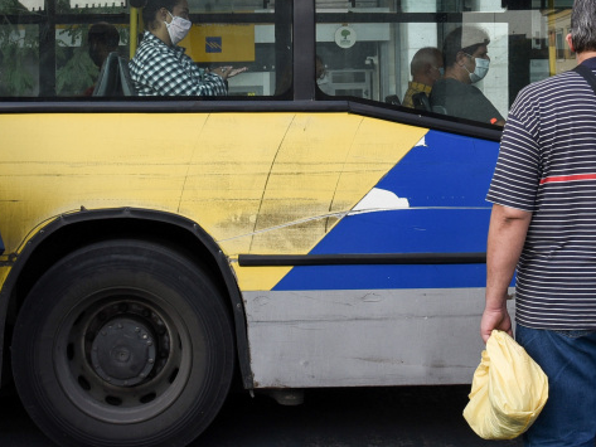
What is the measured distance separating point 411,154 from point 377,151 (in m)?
0.15

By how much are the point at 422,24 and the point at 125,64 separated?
1321 mm

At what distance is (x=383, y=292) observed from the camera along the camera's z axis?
16.6 ft

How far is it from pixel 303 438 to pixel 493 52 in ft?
6.76

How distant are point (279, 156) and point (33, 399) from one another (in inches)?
60.7

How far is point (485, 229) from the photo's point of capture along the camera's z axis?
5.08 metres

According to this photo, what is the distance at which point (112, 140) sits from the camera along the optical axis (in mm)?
4920

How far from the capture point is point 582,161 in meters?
3.39

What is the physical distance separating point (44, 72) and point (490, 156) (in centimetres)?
200

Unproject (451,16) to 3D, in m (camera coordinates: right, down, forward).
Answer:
(0.68, -0.91, 5.07)

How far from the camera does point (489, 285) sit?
3456 mm

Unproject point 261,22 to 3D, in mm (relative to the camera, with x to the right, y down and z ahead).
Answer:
(-162, -890, 5007)

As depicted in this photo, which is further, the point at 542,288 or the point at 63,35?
the point at 63,35

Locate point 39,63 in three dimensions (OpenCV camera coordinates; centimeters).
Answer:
(-113, -70, 493)

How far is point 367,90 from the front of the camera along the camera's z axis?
504cm

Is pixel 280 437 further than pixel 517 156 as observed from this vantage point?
Yes

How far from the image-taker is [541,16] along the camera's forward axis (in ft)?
16.9

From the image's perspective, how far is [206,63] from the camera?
5.00 m

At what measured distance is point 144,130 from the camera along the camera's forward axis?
4939mm

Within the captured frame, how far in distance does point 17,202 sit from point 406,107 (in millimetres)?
1756

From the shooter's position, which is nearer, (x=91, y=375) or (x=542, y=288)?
(x=542, y=288)
